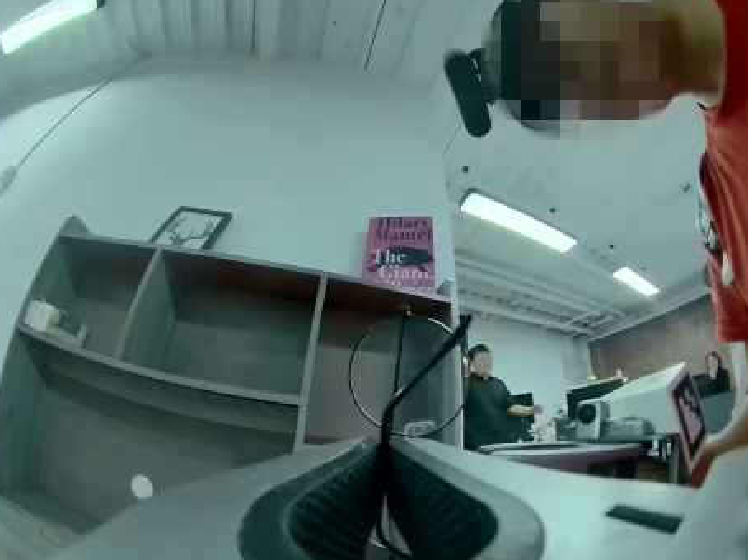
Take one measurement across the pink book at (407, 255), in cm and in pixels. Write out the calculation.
Physical span ≈ 15.4 cm
Edge pixels: (366, 255), (434, 255)
Span in pixels = 434 − 366 = 68 px
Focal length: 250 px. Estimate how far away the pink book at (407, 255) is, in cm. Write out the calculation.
Depth = focal length × physical span ÷ span in pixels = 250 × 15.4 ÷ 68 = 56.6 cm
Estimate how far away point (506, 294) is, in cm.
359.2
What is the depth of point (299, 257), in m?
0.578
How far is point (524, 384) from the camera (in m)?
3.609
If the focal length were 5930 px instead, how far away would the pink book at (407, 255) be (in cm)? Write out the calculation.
Depth = focal length × physical span ÷ span in pixels = 5930 × 15.4 ÷ 68 = 1343.0 cm
